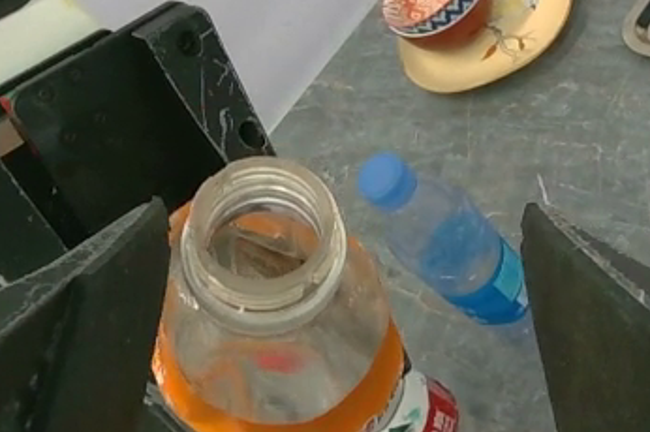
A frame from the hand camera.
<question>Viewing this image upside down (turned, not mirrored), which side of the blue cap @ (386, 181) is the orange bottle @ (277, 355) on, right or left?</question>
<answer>right</answer>
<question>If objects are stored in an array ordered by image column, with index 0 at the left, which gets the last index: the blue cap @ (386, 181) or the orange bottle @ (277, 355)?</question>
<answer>the blue cap</answer>
